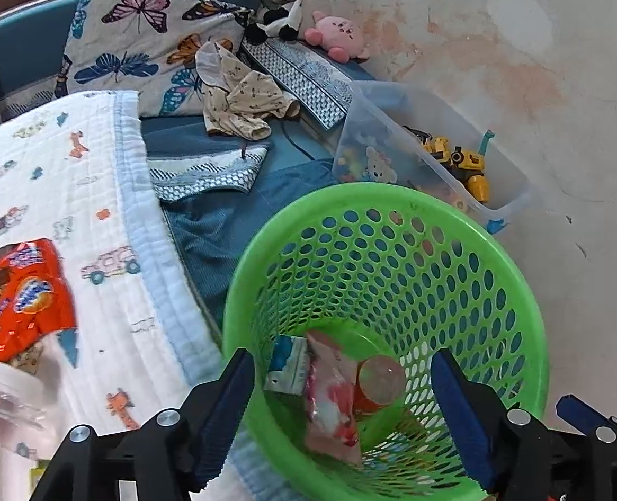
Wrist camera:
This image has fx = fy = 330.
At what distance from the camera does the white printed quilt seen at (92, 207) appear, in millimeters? around 237 millimeters
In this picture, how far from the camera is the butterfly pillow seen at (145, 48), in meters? around 0.739 meters
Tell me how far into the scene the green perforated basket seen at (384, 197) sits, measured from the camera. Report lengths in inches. around 11.1 inches
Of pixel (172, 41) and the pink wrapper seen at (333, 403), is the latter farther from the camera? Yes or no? no
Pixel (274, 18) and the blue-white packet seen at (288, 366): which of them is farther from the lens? pixel (274, 18)
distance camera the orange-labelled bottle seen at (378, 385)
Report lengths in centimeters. around 30.9 centimeters
